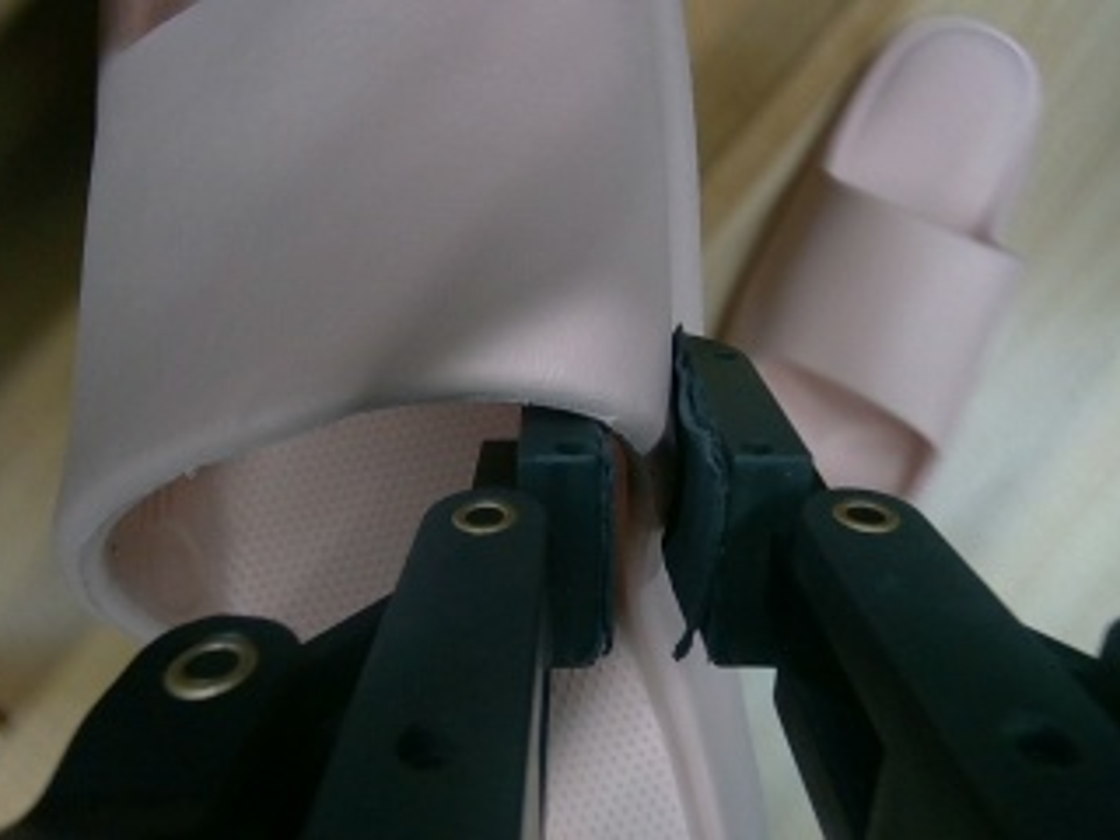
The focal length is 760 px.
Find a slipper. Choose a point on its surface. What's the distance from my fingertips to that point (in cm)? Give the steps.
Where the fingertips would meet: at (614, 387), depth ≈ 10.8 cm
Slipper: at (876, 288), depth ≈ 30.2 cm
Forward = object depth − fingertip depth = 30.2 − 10.8 = 19.4 cm
Right of the fingertips ≈ 11.3 cm
Down from the fingertips ≈ -4.8 cm
Distance = √(forward² + right² + down²) = √(19.4² + 11.3² + (-4.8)²) = 23.0 cm
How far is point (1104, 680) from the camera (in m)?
0.061
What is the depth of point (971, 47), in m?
0.354
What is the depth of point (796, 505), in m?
0.084
